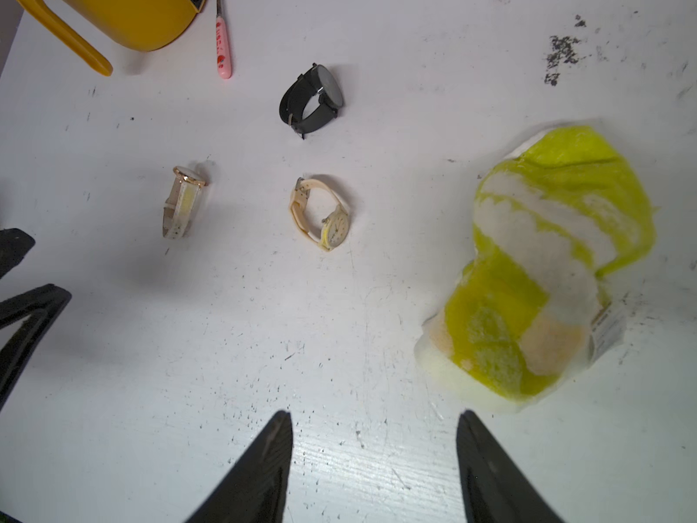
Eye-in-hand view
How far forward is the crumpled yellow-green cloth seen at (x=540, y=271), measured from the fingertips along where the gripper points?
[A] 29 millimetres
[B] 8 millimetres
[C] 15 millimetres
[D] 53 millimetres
D

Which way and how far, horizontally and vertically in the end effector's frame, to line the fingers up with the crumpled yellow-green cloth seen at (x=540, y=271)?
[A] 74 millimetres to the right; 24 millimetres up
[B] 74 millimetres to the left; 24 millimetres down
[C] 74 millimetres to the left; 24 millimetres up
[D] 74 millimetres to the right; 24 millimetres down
A

